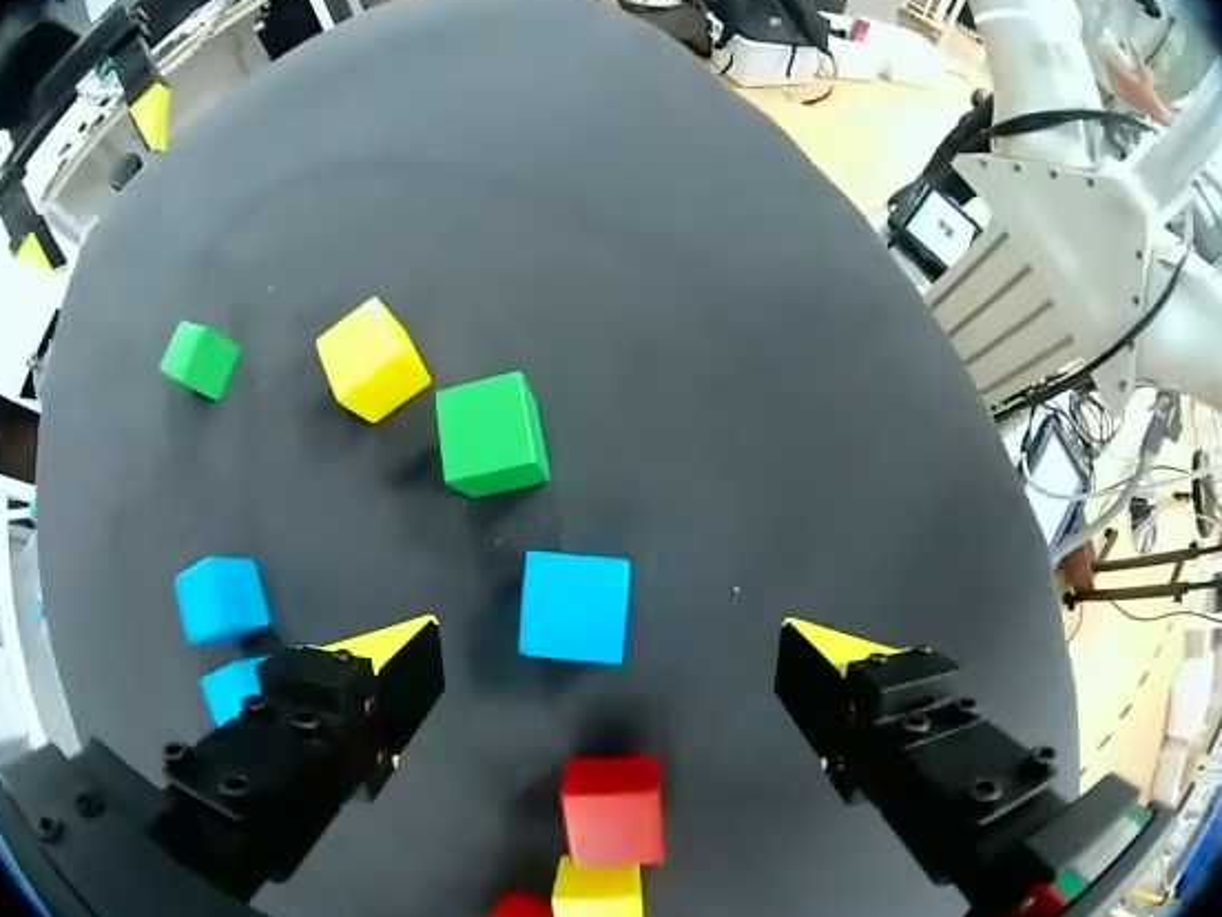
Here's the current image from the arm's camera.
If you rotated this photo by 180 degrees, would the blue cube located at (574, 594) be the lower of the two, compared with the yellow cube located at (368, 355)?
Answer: no
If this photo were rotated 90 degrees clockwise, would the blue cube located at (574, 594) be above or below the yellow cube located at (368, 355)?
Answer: below
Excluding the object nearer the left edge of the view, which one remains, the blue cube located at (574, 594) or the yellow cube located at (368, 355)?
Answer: the blue cube
